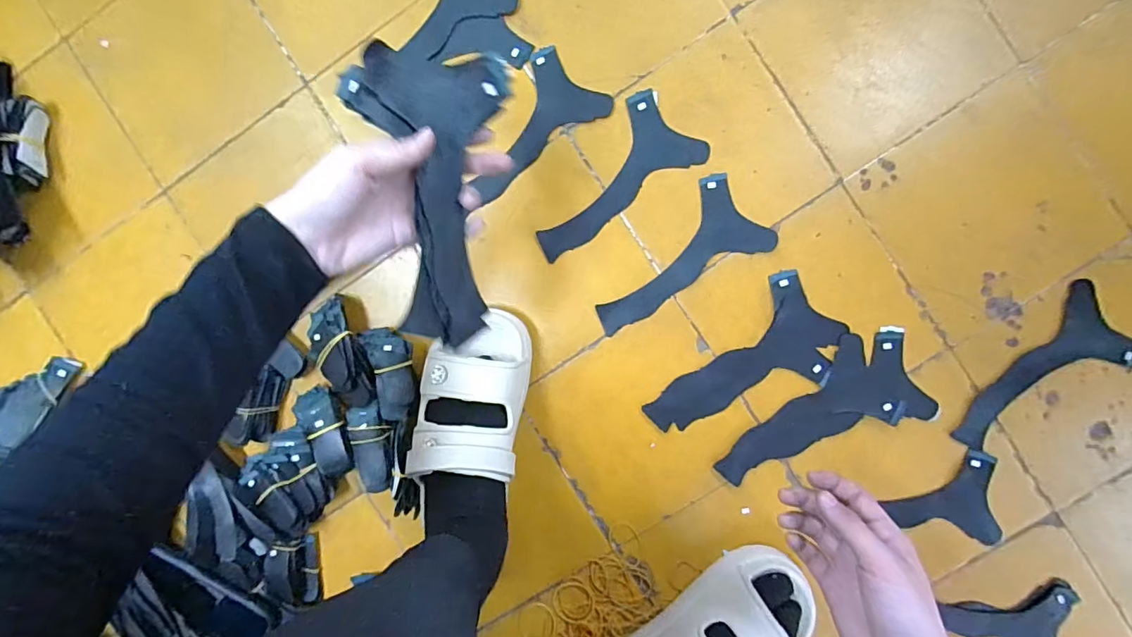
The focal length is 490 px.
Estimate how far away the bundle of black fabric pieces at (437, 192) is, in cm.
34.8
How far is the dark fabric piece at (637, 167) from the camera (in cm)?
51.7
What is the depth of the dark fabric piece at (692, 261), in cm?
51.4
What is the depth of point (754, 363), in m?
0.510
